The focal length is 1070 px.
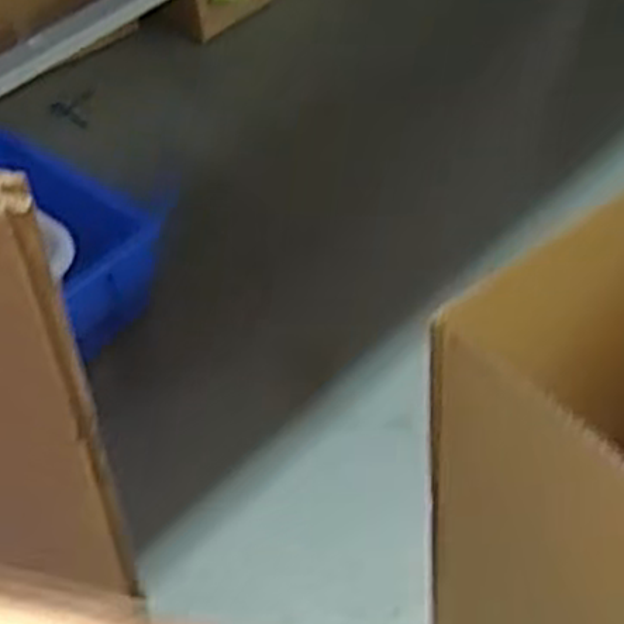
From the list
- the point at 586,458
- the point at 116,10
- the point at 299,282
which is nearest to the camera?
the point at 586,458

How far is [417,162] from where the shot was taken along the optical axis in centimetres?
174.9

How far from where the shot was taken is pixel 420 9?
5.752ft

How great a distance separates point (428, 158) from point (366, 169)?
103 mm

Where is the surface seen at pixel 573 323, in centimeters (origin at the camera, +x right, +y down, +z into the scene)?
(18.8, 0.8, 76.9)

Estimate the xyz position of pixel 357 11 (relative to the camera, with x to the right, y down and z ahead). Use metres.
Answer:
(0.074, -0.491, 1.735)

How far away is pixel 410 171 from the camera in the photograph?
1.751 metres

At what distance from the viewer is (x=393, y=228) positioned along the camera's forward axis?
1.722 meters

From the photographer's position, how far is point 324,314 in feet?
5.585

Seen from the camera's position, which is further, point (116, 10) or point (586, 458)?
point (116, 10)

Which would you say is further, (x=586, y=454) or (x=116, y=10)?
(x=116, y=10)

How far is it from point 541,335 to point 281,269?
39.63 inches

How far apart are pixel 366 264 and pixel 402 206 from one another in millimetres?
110

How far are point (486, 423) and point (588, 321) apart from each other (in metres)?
0.214

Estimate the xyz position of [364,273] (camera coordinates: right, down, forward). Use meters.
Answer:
(0.084, -0.062, 1.714)

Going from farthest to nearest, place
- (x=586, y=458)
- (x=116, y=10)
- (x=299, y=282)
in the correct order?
(x=299, y=282)
(x=116, y=10)
(x=586, y=458)

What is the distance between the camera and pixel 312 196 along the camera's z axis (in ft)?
5.724

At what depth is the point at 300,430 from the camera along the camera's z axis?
115.6 cm

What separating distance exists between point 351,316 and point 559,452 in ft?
3.711

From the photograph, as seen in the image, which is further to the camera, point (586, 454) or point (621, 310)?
point (621, 310)

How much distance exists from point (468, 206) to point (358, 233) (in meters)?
0.184

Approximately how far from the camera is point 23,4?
1482 millimetres

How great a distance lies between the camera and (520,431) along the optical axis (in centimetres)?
59.5
